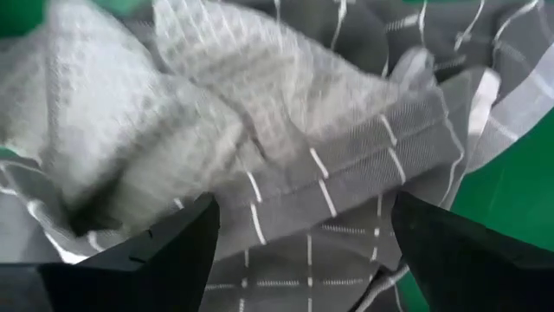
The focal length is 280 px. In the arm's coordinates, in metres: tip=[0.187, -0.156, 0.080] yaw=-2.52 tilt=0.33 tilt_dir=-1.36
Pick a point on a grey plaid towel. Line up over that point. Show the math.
Grey plaid towel: pixel (300, 107)
Going straight down, the gripper lands at: (301, 204)
Error right in the picture ≈ 0.001 m
Error up in the picture ≈ 0.041 m
Picture right, in the arm's axes = (cos(yaw), sin(yaw)) = (cos(-2.52), sin(-2.52)) = (-0.813, -0.582)
Picture up, in the arm's axes = (-sin(yaw), cos(yaw)) = (0.582, -0.813)
Move = error right × picture right + error up × picture up = 0.001 × (-0.813, -0.582) + 0.041 × (0.582, -0.813) = (0.023, -0.034) m
Target = tip + move = (0.187, -0.156) + (0.023, -0.034) = (0.210, -0.190) m
Distance to move = √(0.023² + (-0.034)²) = 0.041 m
Lined up before the move (within 0.02 m)? 0.041 ≥ 0.02, so no
